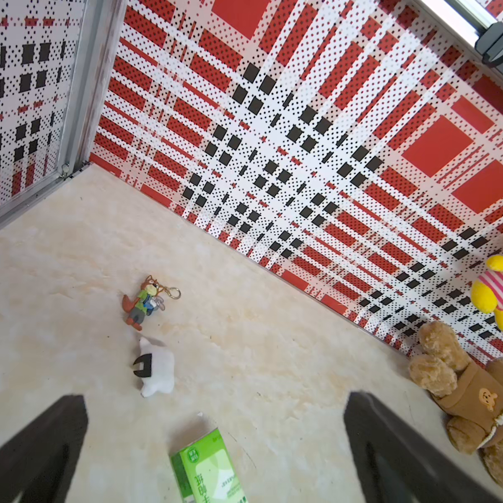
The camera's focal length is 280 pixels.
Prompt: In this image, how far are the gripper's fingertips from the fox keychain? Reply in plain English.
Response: That's about 29.6 cm.

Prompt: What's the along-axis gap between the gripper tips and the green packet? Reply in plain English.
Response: Looks like 8.6 cm.

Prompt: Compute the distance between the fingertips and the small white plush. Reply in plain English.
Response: The gap is 25.5 cm.

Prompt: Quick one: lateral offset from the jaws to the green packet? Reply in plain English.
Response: Just about 0.4 cm to the left.

